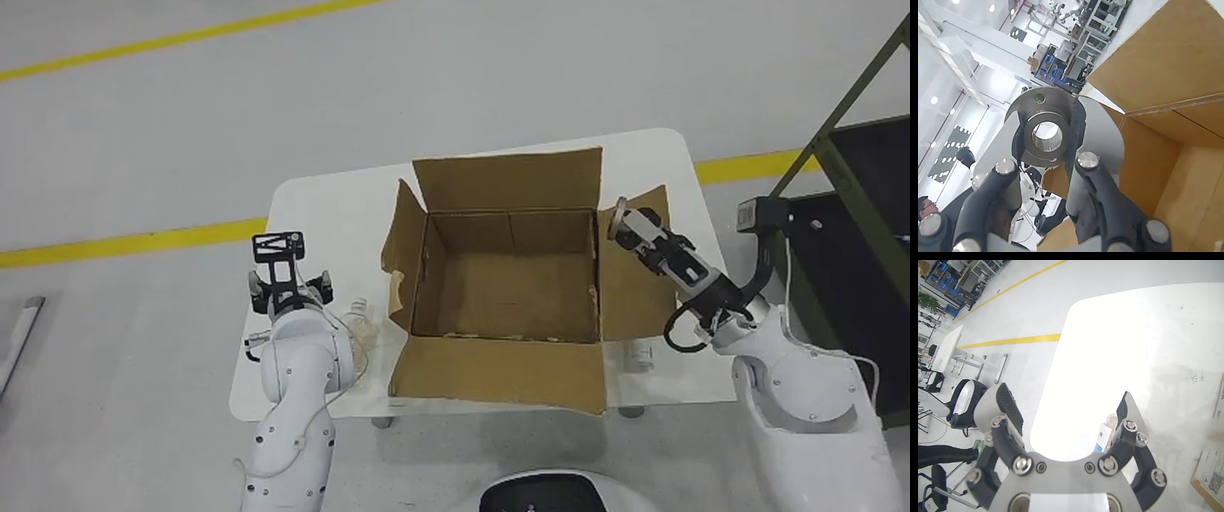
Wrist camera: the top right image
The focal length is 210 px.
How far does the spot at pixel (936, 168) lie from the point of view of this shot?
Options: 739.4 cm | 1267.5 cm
739.4 cm
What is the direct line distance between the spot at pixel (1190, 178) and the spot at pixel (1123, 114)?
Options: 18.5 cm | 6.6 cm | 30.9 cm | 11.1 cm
18.5 cm
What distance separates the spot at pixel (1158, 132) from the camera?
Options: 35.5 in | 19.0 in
19.0 in
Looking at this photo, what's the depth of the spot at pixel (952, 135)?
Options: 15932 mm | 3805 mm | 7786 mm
7786 mm
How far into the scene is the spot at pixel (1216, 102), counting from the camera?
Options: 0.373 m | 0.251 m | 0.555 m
0.251 m
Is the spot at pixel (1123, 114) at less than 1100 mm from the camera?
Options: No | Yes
Yes
